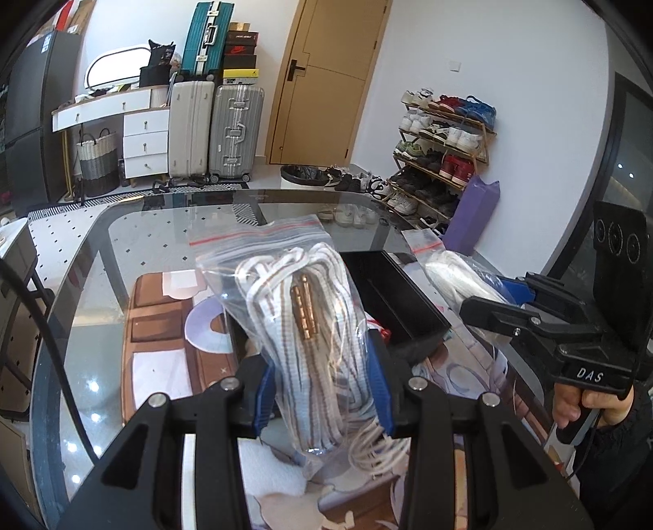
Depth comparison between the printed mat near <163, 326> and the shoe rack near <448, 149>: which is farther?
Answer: The shoe rack
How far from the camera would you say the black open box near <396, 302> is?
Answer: 26 centimeters
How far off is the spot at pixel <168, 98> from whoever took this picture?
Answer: 112 centimeters
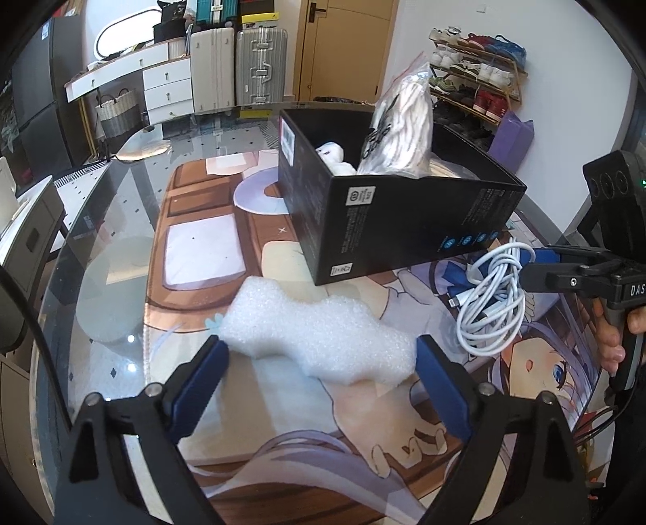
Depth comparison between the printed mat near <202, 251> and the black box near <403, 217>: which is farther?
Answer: The printed mat
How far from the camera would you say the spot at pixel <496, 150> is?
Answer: 103 centimeters
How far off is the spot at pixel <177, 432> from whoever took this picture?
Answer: 5 centimeters
